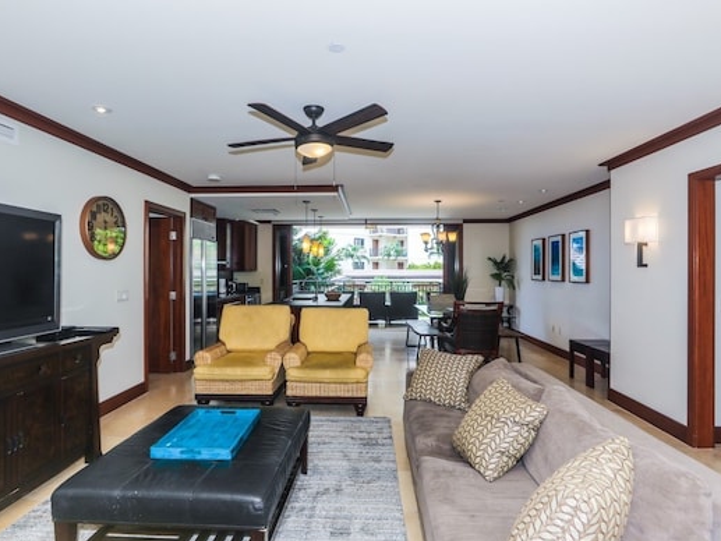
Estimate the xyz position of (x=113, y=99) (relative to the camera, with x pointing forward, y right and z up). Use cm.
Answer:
(286, -168, 116)

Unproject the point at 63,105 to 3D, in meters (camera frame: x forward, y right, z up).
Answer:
(2.95, -2.09, 1.16)

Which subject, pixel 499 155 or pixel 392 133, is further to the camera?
pixel 499 155

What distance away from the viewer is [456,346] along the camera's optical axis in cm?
541

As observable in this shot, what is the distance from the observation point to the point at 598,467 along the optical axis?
135cm

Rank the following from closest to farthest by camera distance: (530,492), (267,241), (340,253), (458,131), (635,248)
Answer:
(530,492)
(458,131)
(635,248)
(267,241)
(340,253)

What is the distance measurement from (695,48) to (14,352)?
3972 mm

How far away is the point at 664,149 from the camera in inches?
148

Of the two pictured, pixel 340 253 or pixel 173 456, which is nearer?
pixel 173 456

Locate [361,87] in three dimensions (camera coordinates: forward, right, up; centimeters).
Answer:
(265, 1, 114)

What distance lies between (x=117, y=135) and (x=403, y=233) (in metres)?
13.2

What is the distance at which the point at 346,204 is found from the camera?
7125mm

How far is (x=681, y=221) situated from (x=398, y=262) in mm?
12135

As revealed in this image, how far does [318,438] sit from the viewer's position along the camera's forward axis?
3.48 metres

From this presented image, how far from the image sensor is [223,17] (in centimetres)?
190

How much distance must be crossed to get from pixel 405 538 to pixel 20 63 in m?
3.31

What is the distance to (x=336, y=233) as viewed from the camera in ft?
44.3

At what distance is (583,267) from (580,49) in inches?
183

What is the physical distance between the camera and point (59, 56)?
2.26 metres

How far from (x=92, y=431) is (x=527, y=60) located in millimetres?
3681

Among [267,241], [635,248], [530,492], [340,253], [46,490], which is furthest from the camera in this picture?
[340,253]

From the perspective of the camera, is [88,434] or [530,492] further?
[88,434]

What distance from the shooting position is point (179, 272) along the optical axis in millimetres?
5594
